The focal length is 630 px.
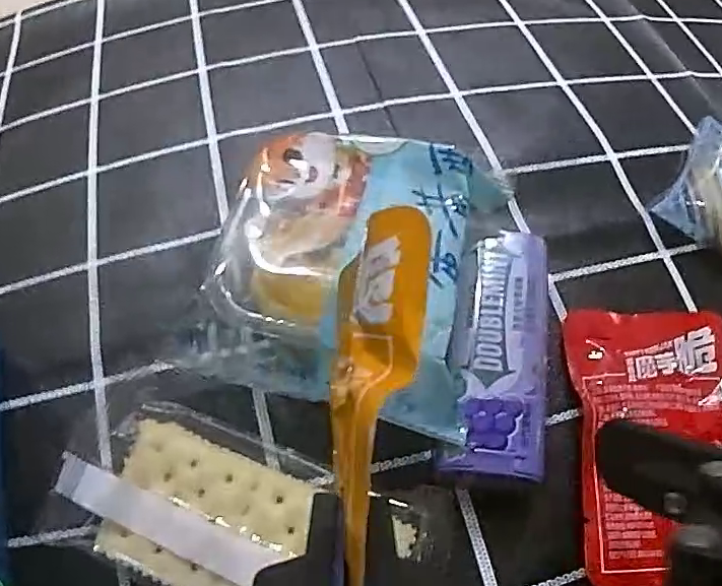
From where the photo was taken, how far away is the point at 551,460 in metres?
0.176

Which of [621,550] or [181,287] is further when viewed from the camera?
[181,287]

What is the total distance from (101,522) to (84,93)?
7.62 inches

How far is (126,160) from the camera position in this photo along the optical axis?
23.6cm

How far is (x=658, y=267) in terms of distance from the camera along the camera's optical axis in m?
0.211

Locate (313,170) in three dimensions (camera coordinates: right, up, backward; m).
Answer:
(-0.014, 0.037, -0.184)

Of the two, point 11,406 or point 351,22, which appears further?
point 351,22

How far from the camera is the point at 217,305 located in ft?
0.561

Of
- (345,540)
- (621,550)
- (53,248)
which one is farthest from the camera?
(53,248)

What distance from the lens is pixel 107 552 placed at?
0.150m

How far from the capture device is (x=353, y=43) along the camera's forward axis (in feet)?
0.891

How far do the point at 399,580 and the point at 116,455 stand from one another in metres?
0.117

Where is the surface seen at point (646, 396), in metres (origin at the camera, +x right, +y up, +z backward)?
(0.090, -0.031, -0.179)

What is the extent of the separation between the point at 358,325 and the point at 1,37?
0.312m

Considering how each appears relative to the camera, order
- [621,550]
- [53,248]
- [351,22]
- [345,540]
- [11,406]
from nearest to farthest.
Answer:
[345,540], [621,550], [11,406], [53,248], [351,22]

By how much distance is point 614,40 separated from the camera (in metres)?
0.280

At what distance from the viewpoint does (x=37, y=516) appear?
165mm

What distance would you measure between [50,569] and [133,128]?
177 millimetres

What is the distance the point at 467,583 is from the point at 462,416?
0.048 meters

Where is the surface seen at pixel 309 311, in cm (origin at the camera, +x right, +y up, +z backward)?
(-1.3, -0.5, -16.2)

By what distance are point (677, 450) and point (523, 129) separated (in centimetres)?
16.2

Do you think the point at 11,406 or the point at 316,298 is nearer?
the point at 316,298

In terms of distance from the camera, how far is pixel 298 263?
168 mm
